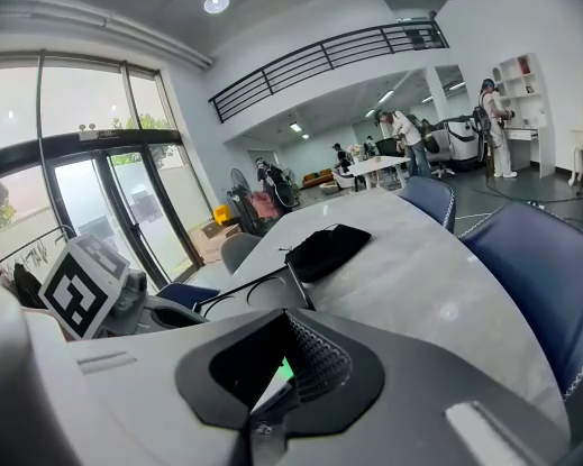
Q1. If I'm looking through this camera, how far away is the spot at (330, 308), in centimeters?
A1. 30.9 cm.

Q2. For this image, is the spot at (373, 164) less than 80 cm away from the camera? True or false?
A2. False.

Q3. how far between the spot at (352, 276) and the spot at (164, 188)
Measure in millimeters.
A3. 3269 mm.

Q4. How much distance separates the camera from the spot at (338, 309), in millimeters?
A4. 300 mm.

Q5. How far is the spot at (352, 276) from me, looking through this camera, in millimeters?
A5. 365 mm.

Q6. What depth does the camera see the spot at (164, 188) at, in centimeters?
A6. 247.7 cm.

